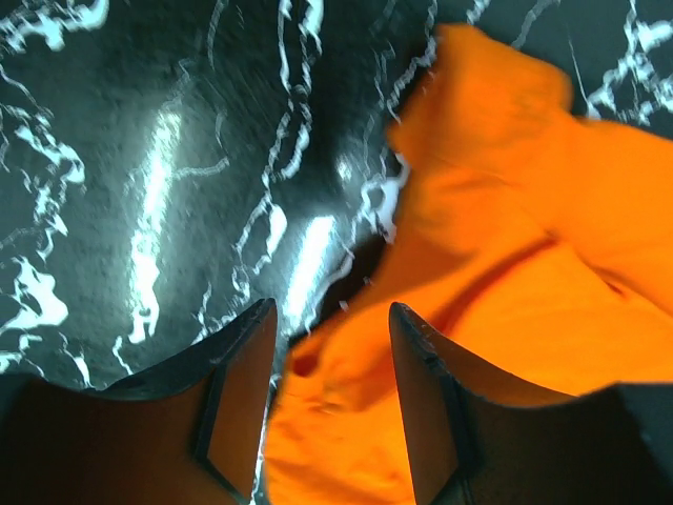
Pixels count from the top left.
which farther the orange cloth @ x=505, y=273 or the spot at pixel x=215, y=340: The orange cloth @ x=505, y=273.
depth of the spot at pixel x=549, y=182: 22.1 cm.
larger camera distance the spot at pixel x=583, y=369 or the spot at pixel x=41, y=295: The spot at pixel x=583, y=369.
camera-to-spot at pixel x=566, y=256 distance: 23.6 cm.
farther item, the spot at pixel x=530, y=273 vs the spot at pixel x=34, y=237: The spot at pixel x=530, y=273.
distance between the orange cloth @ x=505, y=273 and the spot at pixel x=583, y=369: 11.2 cm.
